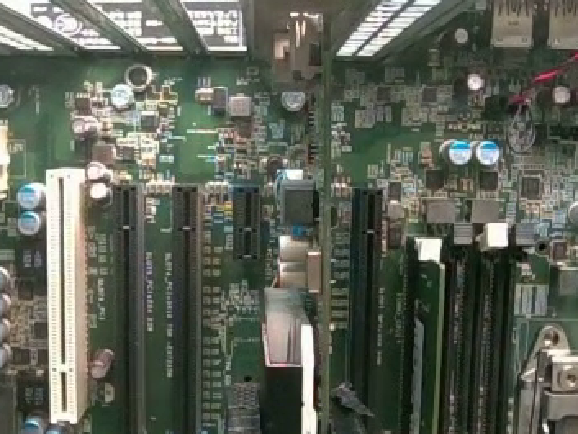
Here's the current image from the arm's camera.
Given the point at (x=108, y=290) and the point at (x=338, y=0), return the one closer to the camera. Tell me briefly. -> The point at (x=338, y=0) is nearer the lens.
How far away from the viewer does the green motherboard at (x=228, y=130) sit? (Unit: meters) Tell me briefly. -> 0.221 meters from the camera.
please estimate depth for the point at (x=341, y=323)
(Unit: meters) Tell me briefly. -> It's roughly 0.228 meters from the lens.
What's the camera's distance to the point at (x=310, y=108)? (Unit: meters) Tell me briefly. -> It's roughly 0.221 meters from the lens.
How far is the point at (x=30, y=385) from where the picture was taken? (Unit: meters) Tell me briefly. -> 0.225 meters, roughly.
